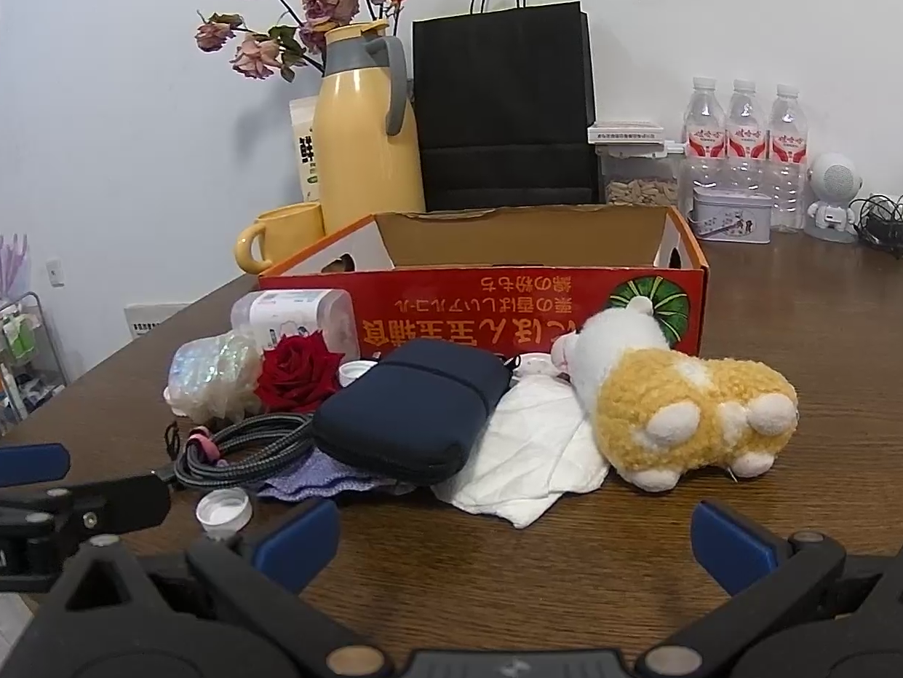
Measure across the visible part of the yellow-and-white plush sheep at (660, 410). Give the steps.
Actual size ≈ 6.4 cm
Opposite edges: (623, 478), (691, 356)
Apparent size = √((691 - 623)² + (478 - 356)²) = 140 px
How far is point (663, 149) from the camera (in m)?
0.623
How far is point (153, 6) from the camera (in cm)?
77.7
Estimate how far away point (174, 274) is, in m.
1.086
